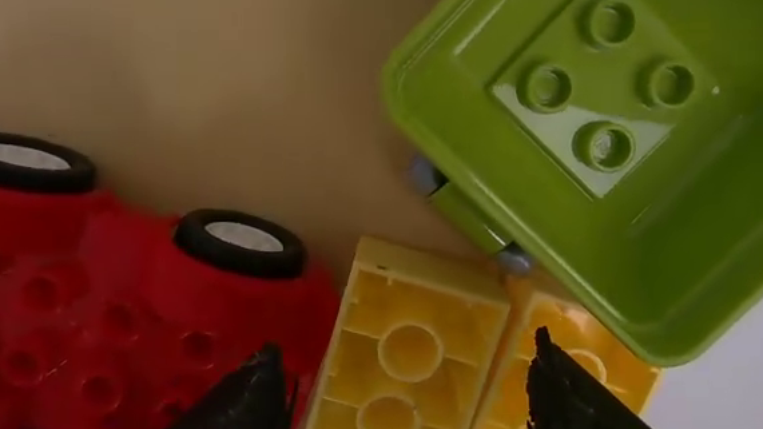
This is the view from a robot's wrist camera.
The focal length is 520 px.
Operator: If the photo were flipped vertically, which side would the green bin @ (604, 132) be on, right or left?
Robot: right
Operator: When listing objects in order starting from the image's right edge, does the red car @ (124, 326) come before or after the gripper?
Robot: after
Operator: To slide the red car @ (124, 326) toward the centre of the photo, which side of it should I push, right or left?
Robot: left
